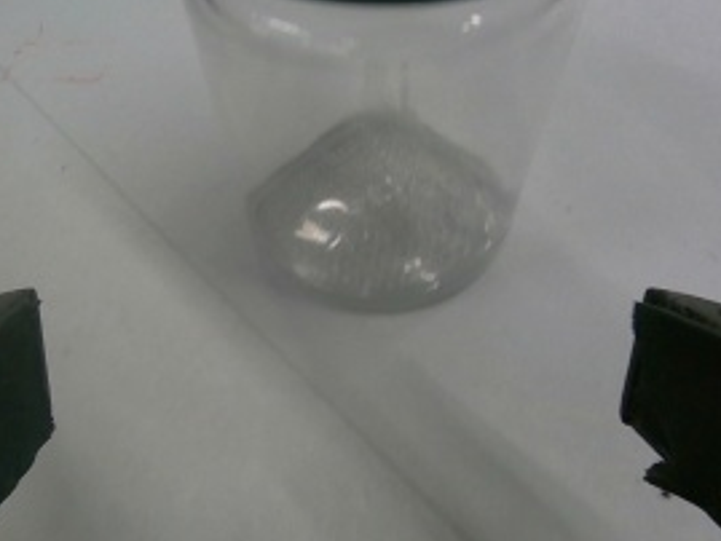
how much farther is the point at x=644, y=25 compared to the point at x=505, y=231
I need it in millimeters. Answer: Just about 46 mm.
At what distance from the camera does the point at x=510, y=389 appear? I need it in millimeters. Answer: I'd say 144 mm.
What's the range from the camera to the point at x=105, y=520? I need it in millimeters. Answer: Around 126 mm.
